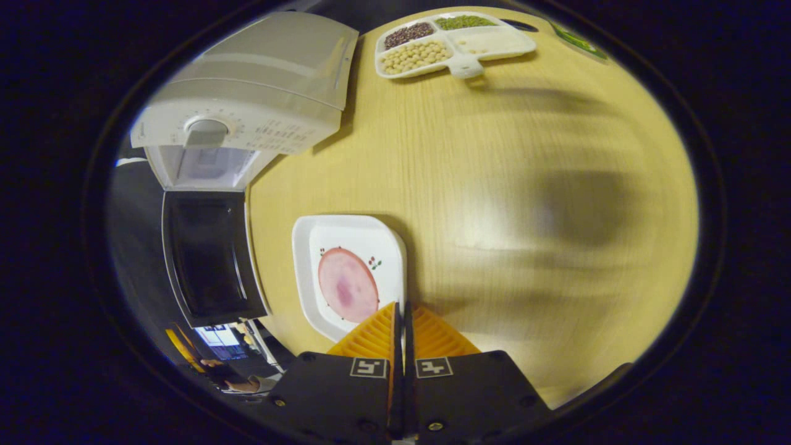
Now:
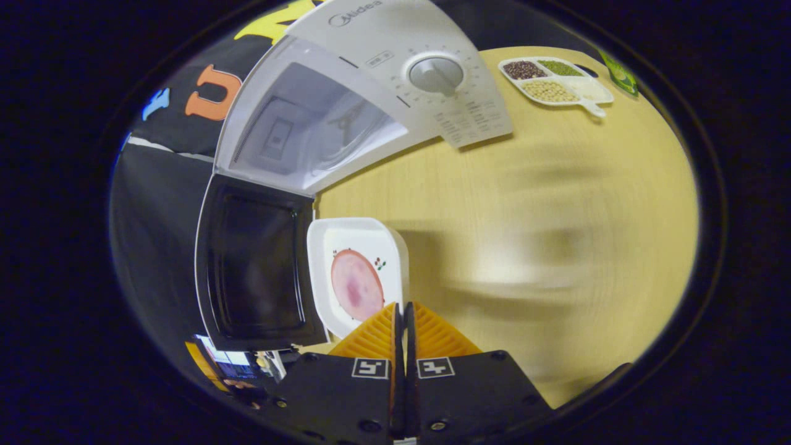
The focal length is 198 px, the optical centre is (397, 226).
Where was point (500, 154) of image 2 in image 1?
[335, 154]
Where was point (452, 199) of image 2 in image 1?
[301, 202]
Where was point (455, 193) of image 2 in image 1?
[302, 197]
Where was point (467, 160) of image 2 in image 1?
[312, 162]
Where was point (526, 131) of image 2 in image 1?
[366, 120]
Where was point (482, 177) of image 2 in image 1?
[318, 181]
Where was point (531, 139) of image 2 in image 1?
[367, 130]
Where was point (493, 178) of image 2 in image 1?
[325, 182]
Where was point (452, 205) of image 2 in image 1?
[301, 208]
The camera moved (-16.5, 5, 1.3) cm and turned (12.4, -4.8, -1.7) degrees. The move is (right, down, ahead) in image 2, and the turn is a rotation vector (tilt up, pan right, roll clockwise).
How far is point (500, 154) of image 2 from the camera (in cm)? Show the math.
Match in image 1: (335, 154)
Lens distortion: too large to triangulate
Estimated depth: about 19.0 cm
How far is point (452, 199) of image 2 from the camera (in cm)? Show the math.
Match in image 1: (301, 202)
Lens distortion: too large to triangulate
Estimated depth: about 22.4 cm
